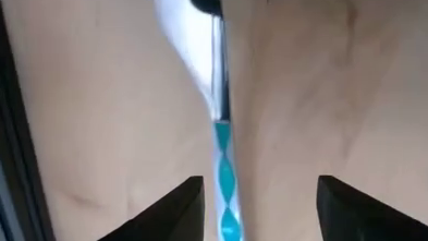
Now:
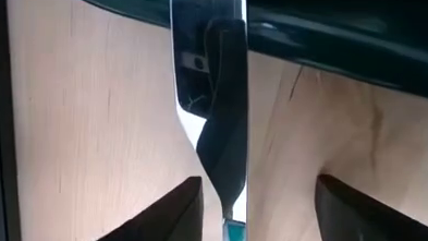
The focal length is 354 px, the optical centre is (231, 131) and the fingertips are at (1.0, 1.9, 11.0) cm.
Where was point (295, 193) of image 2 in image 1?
[278, 97]
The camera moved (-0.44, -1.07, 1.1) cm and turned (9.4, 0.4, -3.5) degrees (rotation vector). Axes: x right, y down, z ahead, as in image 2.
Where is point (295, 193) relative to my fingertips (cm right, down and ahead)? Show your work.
In image 1: (278, 97)
Lens distortion: small
Without the rotation = (278, 97) rotated by (-9.4, -0.4, 3.5) degrees = (276, 158)
Parallax in y = 158 - 193 = -35 px
Pixels from centre = 158 - 131 = 27 px
Depth = (focal length * move down - pixels from centre * move ahead) / parallax = (354 * (-1.07) - 27 * 1.1) / (-35) = (-378.78 - 29.7) / (-35) = -408.48 / (-35) = 11.7 cm
Right of the camera = (x - centre x) * depth / focal length = (295 - 231) * 11.7 / 354 = 2.1 cm
Down from the camera = (y - centre y) * depth / focal length = (193 - 131) * 11.7 / 354 = 2.0 cm
Offset = (right, down, depth) - fingertips = (2.1, 2.0, 11.7) - (1.0, 1.9, 11.0) = (1.1, 0.1, 0.7) cm
Between the fingers? maybe
